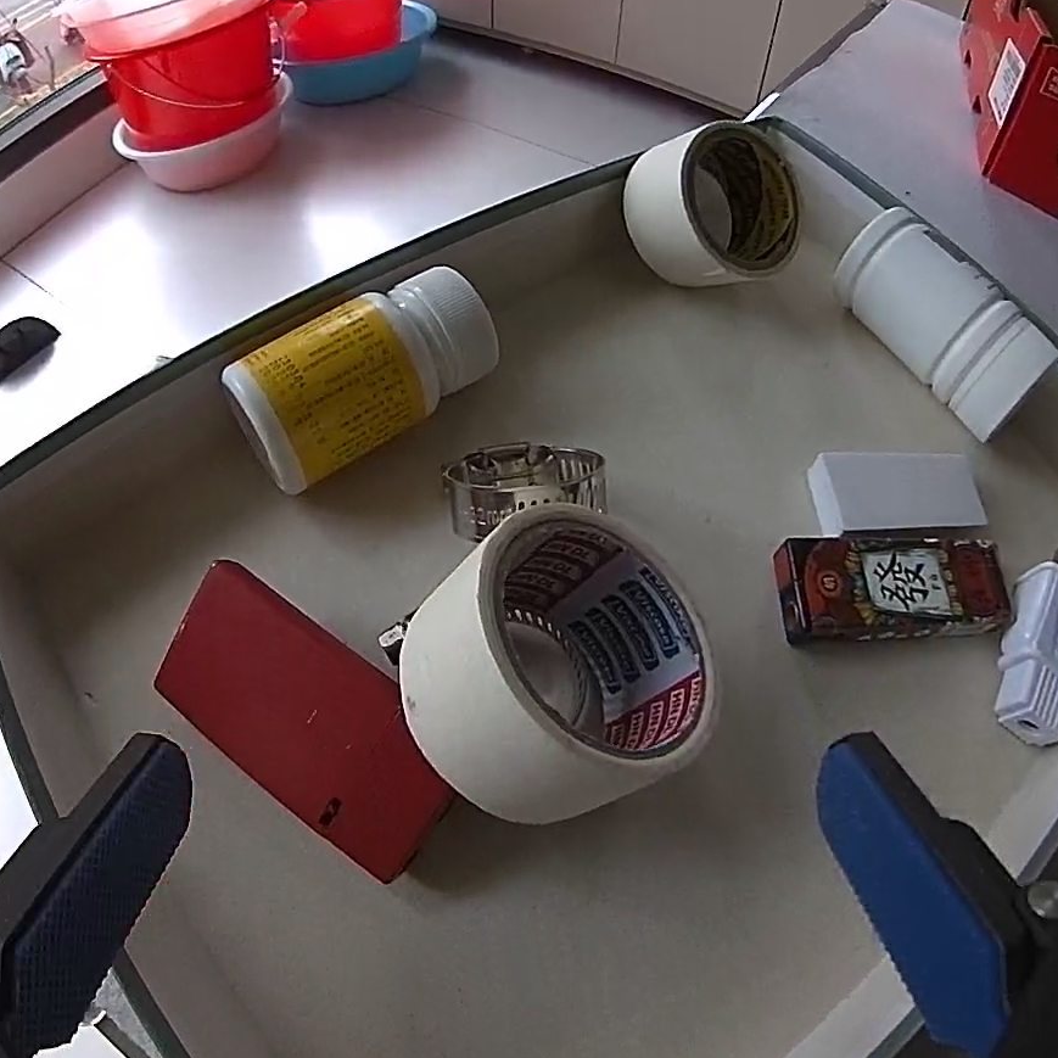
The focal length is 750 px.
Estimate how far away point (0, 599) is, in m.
0.146
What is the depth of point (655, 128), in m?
1.211
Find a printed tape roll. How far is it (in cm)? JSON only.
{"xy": [565, 732], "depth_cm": 10.9}
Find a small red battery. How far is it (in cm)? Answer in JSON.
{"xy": [253, 672], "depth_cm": 14.2}
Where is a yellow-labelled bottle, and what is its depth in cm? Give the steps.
Position in the image: (369, 369)
Opposite edges: (331, 310), (400, 431)
Size in the image = √((400 − 331)² + (431 − 310)²) = 139 px
Physical size ≈ 3.3 cm
Depth = focal length × physical size / size in the image = 750 × 3.3 / 139 = 17.8 cm
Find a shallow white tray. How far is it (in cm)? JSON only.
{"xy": [531, 1057], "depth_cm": 12.2}
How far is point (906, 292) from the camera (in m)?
0.187
